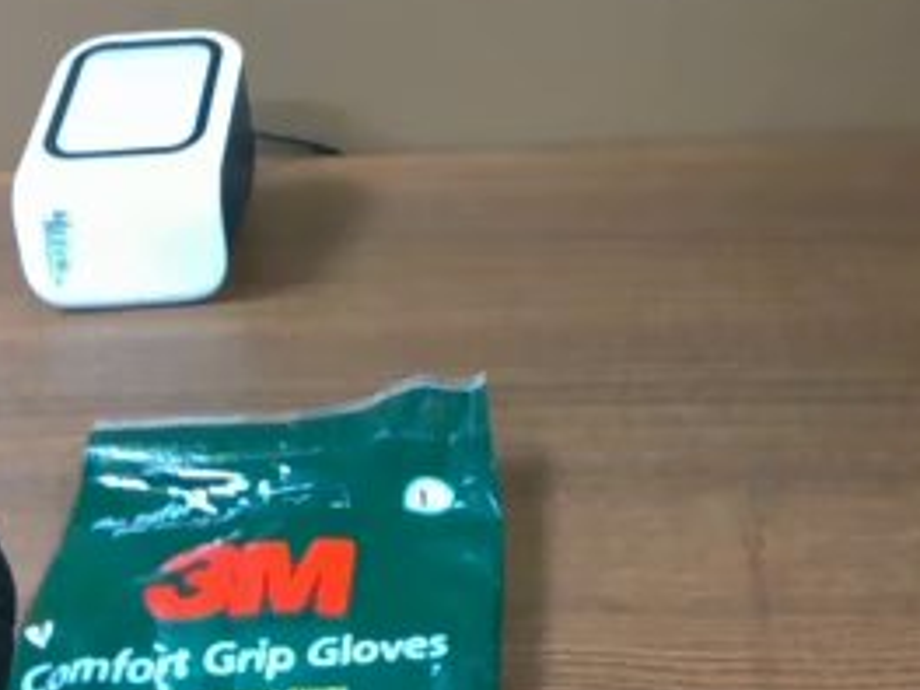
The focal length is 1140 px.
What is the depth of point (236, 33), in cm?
60.7
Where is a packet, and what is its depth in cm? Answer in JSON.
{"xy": [257, 674], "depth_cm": 29.2}
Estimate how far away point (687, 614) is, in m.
0.329
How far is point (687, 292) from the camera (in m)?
0.488
